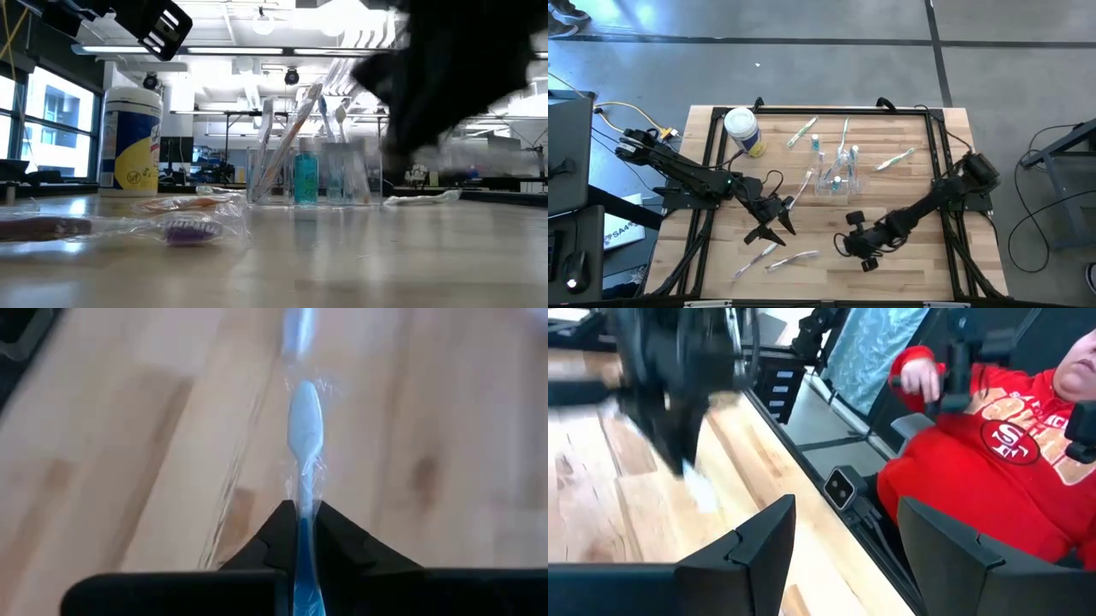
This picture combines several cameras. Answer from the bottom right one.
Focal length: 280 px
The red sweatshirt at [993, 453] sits 399 mm from the gripper's fingertips.
